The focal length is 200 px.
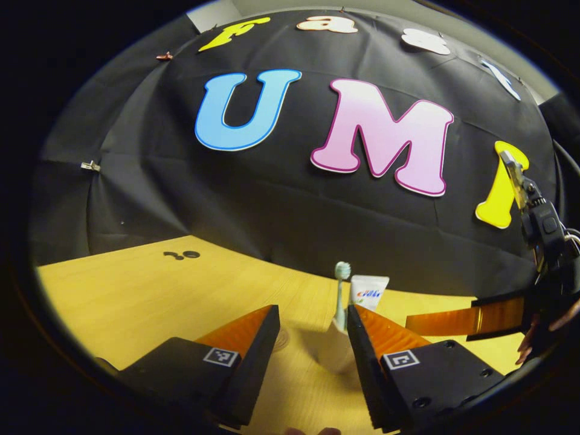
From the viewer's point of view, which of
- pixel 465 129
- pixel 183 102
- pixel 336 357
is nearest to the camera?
pixel 336 357

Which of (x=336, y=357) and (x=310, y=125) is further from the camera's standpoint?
(x=310, y=125)

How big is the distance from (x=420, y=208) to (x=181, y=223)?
786 mm

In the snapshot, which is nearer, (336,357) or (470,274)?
(336,357)

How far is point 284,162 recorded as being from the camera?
481 millimetres

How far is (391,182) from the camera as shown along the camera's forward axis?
0.418 m

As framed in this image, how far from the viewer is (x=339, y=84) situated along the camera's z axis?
38.8cm

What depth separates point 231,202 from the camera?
57.7cm

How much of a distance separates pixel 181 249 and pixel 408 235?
66.7 centimetres

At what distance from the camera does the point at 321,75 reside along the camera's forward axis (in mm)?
395

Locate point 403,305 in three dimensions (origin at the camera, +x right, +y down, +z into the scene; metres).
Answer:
(0.304, 0.278, 0.415)

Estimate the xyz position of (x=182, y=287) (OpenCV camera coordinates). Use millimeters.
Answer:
(-238, 165, 347)

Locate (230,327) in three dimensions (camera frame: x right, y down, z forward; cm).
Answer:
(-4.2, 8.0, 10.3)

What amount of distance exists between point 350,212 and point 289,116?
0.328 meters

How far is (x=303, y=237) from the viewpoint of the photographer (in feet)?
1.771

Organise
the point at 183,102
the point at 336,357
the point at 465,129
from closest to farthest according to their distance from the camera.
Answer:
the point at 336,357
the point at 465,129
the point at 183,102

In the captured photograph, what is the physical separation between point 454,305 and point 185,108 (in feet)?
3.919

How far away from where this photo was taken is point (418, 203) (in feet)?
1.344

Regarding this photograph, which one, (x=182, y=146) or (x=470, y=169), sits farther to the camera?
(x=182, y=146)

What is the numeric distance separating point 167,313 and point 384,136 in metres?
0.624

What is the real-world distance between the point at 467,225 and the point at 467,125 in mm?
344

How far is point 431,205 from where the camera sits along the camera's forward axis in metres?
0.400

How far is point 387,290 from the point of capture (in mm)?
509
